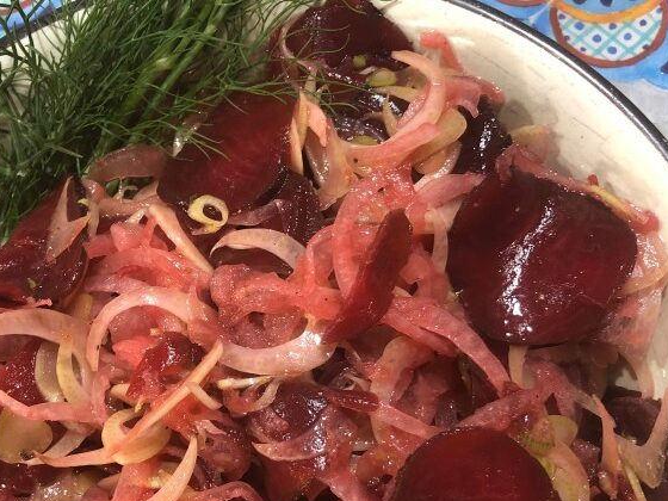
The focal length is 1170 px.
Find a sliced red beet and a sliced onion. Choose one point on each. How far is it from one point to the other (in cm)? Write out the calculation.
Sliced red beet: pixel (536, 260), depth ≈ 34.0 cm
Sliced onion: pixel (10, 402), depth ≈ 33.3 cm
Gap across the image ≈ 15.6 cm
Depth gap = 34.0 − 33.3 = 0.7 cm
Distance = √(gap across the image² + depth gap²) = √(15.6² + 0.7²) = 15.6 cm
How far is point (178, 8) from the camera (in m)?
0.376
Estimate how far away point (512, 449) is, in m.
0.318
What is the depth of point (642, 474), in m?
0.335
